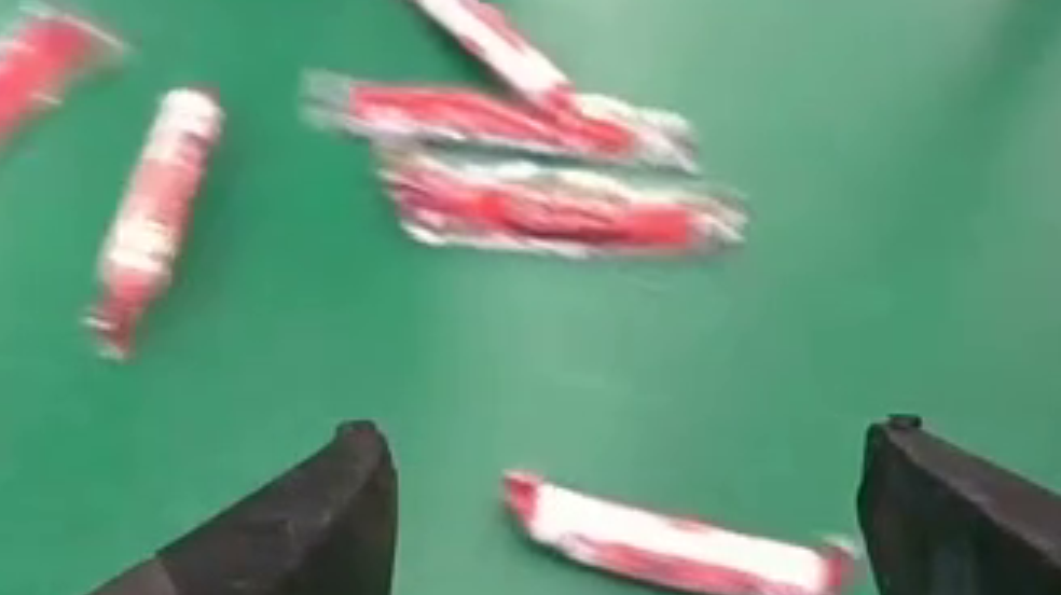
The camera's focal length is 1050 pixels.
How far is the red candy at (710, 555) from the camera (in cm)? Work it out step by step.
Physical size: about 7.5 cm
Opposite edges: (508, 512), (843, 584)
Size in the image = sqrt((843 - 508)^2 + (584 - 512)^2) = 343 px
Distance = focal length * physical size / size in the image = 1050 * 7.5 / 343 = 23.0 cm
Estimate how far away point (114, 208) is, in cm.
26.1
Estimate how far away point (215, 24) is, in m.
0.314
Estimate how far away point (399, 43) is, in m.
0.327
